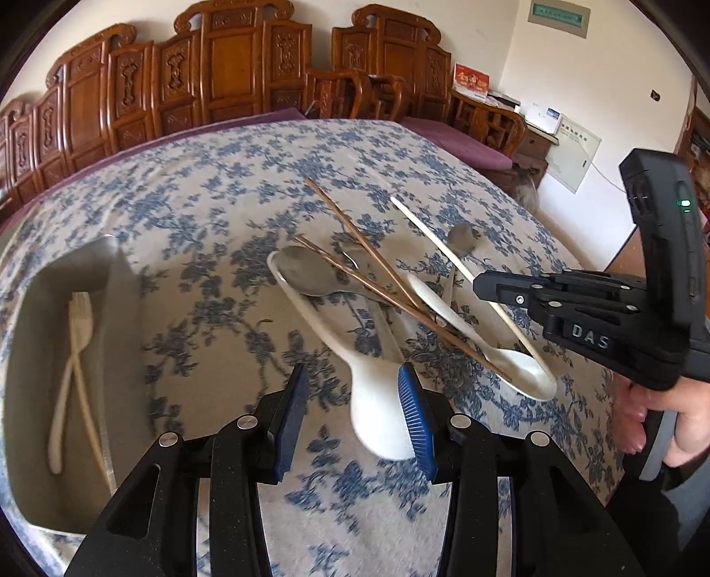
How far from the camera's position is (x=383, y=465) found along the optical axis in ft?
0.443

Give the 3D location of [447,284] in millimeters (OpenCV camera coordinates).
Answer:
(83, -16, 234)

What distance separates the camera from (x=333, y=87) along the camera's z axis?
0.702m

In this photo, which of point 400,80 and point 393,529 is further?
point 400,80

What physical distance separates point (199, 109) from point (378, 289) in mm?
1182

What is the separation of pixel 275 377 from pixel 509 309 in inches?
8.20

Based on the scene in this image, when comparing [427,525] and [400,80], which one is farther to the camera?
[400,80]

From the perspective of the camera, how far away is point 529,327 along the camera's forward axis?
8.48 inches

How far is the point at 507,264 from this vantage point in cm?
27.0

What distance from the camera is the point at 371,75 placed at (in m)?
0.656

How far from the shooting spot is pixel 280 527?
10.4 cm

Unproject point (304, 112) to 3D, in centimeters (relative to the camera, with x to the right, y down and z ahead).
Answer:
(-21.3, -80.9, 94.7)

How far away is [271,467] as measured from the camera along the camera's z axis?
0.064 meters

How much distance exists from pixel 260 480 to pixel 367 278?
0.545 ft

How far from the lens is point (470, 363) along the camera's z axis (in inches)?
7.31

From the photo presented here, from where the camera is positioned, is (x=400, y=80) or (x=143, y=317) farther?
(x=400, y=80)

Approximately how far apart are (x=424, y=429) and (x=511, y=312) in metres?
0.195

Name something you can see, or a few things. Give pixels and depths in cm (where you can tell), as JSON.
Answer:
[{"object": "pale fork", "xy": [80, 311]}, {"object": "grey tray", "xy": [26, 400]}, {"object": "white ladle spoon", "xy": [378, 413], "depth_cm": 13.8}, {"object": "floral table", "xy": [213, 200], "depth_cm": 27.3}, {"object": "metal spoon", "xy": [305, 278], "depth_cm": 20.1}]
